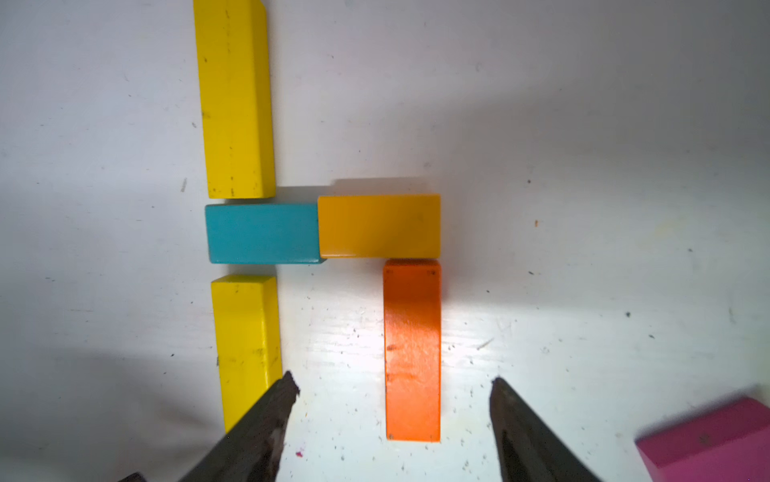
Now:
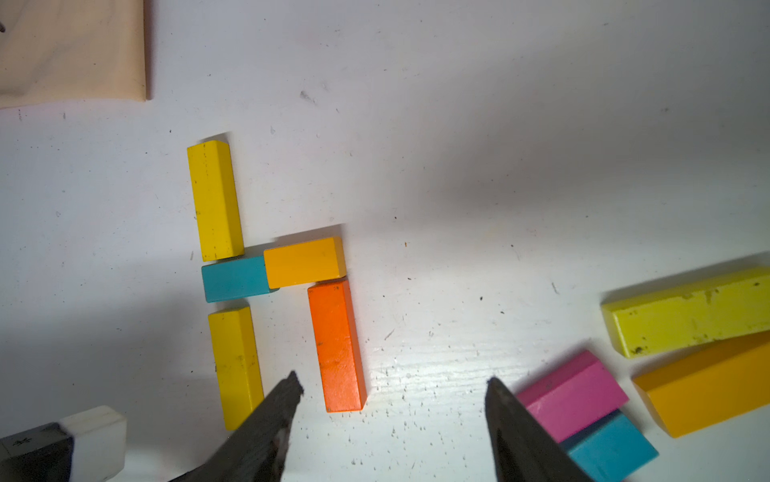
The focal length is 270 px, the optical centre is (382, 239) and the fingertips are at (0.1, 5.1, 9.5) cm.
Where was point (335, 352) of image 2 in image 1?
[411, 361]
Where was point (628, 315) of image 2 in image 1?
out of view
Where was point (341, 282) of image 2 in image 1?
[436, 265]
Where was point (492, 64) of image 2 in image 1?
out of view
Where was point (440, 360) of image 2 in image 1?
[551, 385]
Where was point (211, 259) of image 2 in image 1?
[223, 196]
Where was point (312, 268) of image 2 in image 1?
[396, 236]
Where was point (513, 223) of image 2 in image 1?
[701, 218]
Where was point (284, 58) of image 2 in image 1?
out of view
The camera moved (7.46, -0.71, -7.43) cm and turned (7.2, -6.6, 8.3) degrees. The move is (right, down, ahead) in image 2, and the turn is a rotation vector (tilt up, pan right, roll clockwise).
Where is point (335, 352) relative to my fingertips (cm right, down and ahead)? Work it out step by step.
Match in image 1: (411, 361)
Lens distortion: small
Without the rotation = (411, 361) rotated by (-7.2, 6.6, -8.3) degrees = (468, 400)
Shift in x = 468 - 335 = 133 px
Pixels from centre = 468 - 382 = 86 px
Depth = (focal length * move right - pixels from centre * move ahead) / shift = (270 * 7.46 - 86 * (-7.43)) / 133 = (2014.2 - (-638.98)) / 133 = 2653.18 / 133 = 19.9 cm
Right of the camera: about -3.5 cm
Down from the camera: about 7.8 cm
From the fingertips = (right, down, depth) - fingertips = (-3.5, 7.8, 19.9) - (0.1, 5.1, 9.5) = (-3.6, 2.7, 10.4) cm
Is that point where the fingertips would close? no
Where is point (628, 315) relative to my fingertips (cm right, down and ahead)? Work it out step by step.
Match in image 1: out of view, so can't triangulate
Depth: about 16.4 cm
Right of the camera: about 15.0 cm
Down from the camera: about 4.3 cm
From the fingertips = (right, down, depth) - fingertips = (15.0, 4.3, 16.4) - (0.1, 5.1, 9.5) = (14.9, -0.8, 6.9) cm
Is that point where the fingertips would close? no
